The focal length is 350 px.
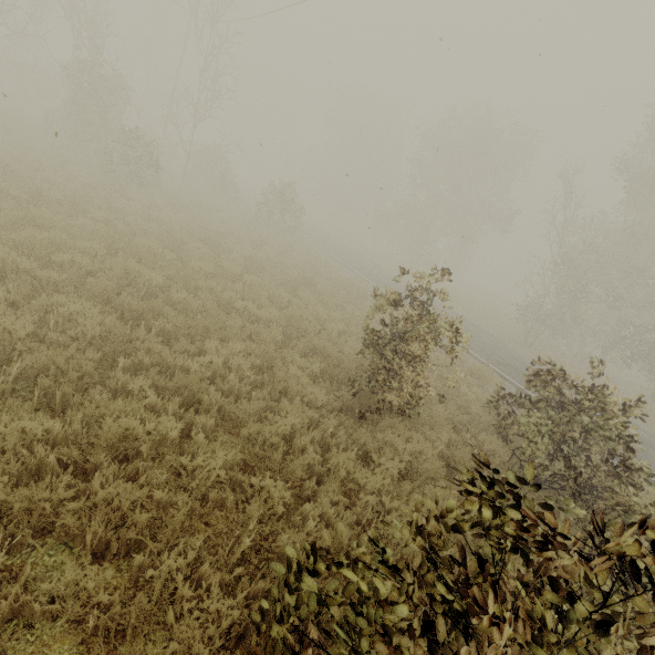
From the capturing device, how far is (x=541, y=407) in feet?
21.4

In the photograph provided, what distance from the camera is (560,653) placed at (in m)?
1.83

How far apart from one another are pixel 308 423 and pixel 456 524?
4373 millimetres

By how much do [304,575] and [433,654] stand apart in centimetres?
78

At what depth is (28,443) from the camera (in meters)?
3.84

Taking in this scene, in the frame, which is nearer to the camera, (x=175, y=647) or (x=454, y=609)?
(x=454, y=609)

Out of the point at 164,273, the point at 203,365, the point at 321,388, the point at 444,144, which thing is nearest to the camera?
the point at 203,365

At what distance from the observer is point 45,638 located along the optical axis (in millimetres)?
2797

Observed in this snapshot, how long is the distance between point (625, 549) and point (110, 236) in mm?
10737

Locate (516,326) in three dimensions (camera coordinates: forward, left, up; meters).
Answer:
(28.78, -15.59, 0.07)

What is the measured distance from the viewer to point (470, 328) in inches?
773

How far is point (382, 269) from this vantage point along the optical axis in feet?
87.6

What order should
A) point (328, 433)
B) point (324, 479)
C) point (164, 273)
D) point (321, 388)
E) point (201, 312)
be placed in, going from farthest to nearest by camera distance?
point (164, 273), point (201, 312), point (321, 388), point (328, 433), point (324, 479)

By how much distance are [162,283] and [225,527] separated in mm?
5990

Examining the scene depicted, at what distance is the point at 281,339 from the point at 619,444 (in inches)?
273

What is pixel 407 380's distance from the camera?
20.5 feet

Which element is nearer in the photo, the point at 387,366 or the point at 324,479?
the point at 324,479

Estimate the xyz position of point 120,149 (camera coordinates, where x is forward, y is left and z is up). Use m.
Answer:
(16.70, 9.72, 8.36)

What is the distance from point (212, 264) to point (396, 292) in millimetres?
6407

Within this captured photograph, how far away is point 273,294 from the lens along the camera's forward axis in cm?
1134

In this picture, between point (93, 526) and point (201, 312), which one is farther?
point (201, 312)

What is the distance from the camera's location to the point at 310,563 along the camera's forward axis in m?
2.07

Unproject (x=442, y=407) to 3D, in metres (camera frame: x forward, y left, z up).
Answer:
(8.66, -2.82, -1.96)
